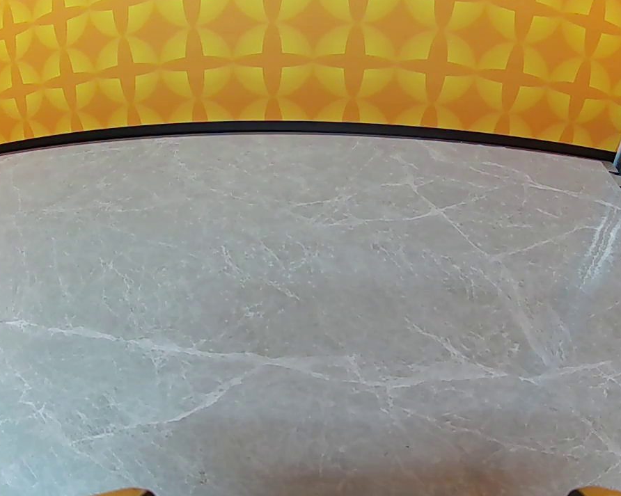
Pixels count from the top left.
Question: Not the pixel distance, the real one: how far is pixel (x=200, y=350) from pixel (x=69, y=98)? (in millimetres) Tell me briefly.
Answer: Straight-line distance, pixel (x=200, y=350) to pixel (x=69, y=98): 362 mm.

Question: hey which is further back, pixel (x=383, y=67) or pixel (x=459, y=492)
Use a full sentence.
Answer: Comparing pixel (x=383, y=67) with pixel (x=459, y=492), the object at greater depth is pixel (x=383, y=67).

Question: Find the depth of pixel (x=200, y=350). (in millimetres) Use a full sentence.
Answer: Measured from the camera, pixel (x=200, y=350) is 229 mm away.

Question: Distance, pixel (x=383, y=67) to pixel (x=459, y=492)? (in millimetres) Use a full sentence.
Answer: The distance separating pixel (x=383, y=67) and pixel (x=459, y=492) is roughly 358 mm.

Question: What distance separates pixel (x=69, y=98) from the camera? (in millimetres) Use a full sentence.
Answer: The distance from the camera to pixel (x=69, y=98) is 433 mm.

